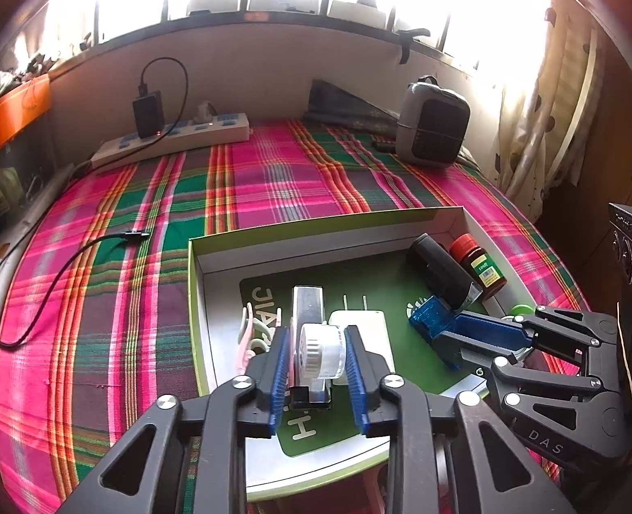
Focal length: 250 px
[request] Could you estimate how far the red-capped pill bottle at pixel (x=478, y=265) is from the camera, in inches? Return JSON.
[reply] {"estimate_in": 6.9}
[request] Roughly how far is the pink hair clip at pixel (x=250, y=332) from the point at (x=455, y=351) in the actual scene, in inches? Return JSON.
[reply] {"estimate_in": 4.7}
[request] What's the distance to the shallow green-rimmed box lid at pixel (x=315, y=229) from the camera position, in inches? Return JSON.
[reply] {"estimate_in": 6.9}
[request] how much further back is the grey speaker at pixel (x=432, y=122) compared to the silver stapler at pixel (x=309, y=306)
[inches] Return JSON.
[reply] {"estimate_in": 5.7}
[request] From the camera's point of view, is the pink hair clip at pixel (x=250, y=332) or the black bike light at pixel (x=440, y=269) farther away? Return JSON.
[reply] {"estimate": "black bike light"}
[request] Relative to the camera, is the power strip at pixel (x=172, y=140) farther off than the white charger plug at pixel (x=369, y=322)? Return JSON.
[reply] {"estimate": true}
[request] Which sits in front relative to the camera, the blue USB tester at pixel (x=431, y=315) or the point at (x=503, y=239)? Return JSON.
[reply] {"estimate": "blue USB tester at pixel (x=431, y=315)"}
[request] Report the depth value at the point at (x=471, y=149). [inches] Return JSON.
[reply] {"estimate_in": 22.1}
